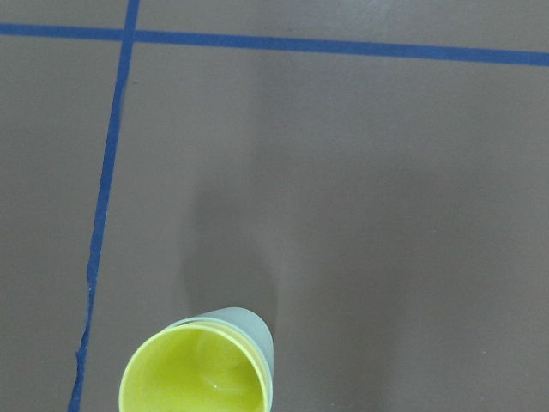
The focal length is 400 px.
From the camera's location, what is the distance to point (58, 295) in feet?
1.06

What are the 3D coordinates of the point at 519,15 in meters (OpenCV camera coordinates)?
(0.183, -0.142, 0.294)

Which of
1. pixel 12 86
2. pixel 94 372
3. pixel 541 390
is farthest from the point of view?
pixel 12 86

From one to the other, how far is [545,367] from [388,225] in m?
0.15

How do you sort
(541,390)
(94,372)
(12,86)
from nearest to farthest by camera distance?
(541,390)
(94,372)
(12,86)

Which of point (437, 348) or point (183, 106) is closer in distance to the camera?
point (437, 348)

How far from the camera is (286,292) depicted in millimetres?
302

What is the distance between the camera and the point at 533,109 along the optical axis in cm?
29.0

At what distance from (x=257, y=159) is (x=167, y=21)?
13.8 cm

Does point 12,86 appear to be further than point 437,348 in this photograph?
Yes

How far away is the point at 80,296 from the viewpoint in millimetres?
320

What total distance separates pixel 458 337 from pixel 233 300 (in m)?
0.17

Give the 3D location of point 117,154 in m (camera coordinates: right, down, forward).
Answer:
(-0.129, -0.041, 0.323)

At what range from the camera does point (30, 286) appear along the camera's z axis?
325 millimetres

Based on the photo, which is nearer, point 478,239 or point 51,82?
point 478,239

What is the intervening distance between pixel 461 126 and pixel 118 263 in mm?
286

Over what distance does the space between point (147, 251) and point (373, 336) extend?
18.7 centimetres

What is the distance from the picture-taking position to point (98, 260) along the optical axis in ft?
1.05

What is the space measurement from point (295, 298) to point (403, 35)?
0.22 meters

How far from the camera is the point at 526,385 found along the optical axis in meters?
0.28

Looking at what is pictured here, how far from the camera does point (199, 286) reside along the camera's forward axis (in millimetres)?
309

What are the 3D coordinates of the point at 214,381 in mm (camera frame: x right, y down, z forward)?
(-43, 129, 287)

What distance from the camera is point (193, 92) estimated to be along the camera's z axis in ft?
1.05
